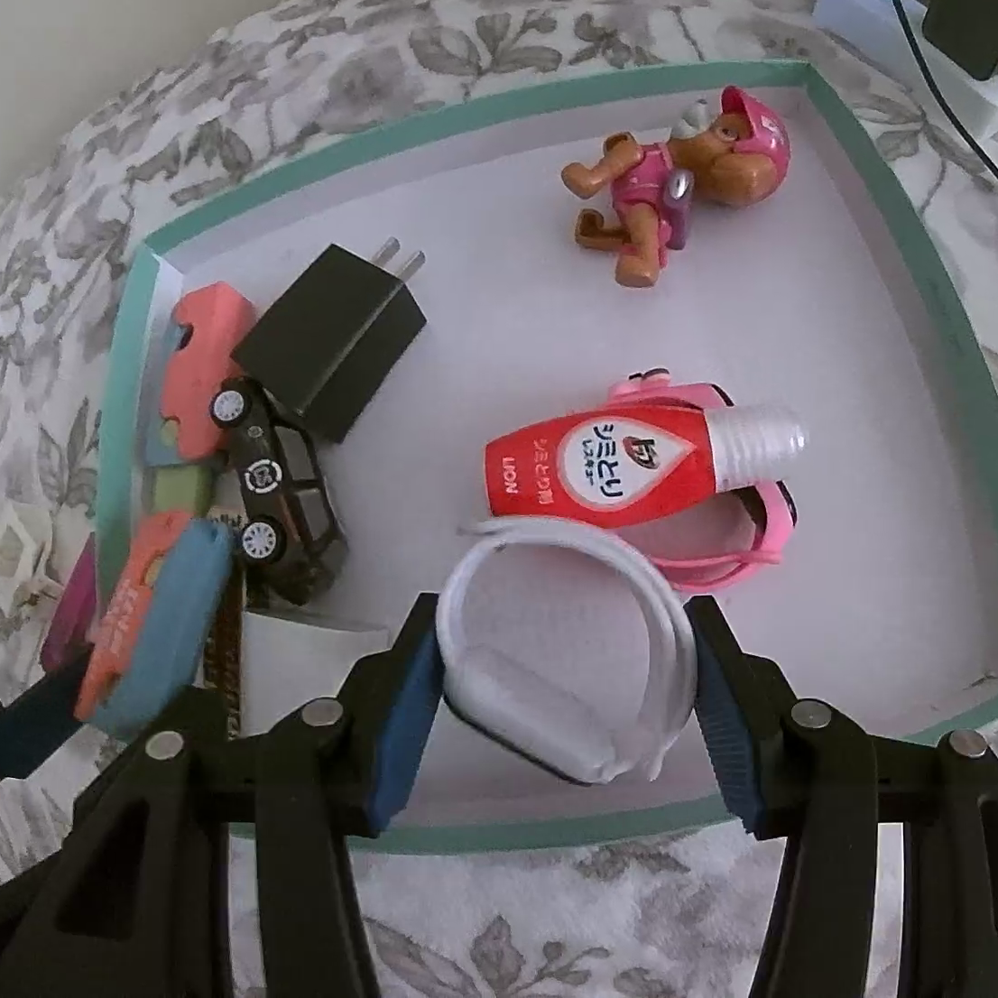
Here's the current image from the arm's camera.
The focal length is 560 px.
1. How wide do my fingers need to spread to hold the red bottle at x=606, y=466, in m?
0.026 m
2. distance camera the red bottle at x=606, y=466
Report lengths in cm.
12.2 cm
